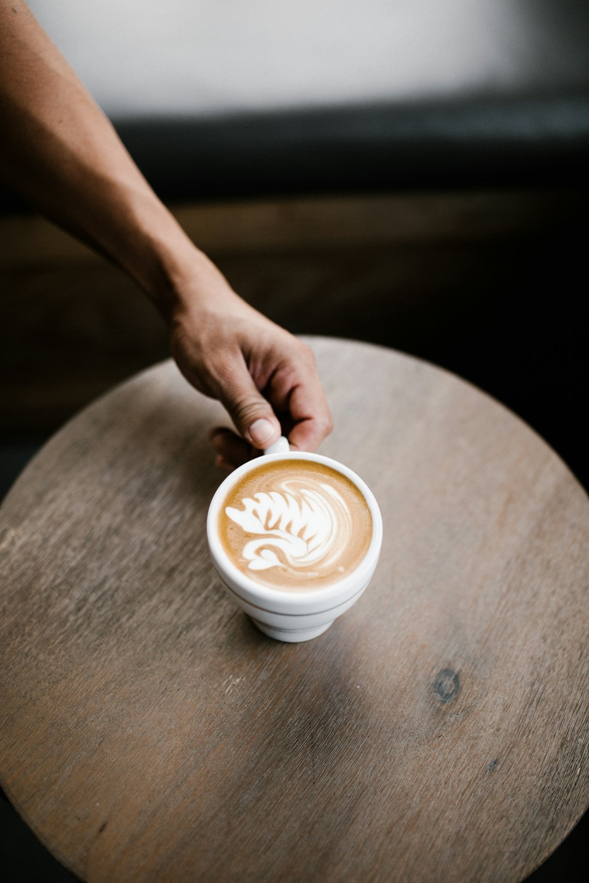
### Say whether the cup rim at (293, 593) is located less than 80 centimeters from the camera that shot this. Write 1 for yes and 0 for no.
1

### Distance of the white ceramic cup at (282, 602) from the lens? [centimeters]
approximately 41.1 centimeters

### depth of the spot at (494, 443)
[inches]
approximately 22.7 inches

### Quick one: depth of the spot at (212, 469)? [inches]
approximately 22.0 inches

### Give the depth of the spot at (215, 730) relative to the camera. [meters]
approximately 0.441 meters

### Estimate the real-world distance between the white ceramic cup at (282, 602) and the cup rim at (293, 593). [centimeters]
approximately 0.9 centimeters

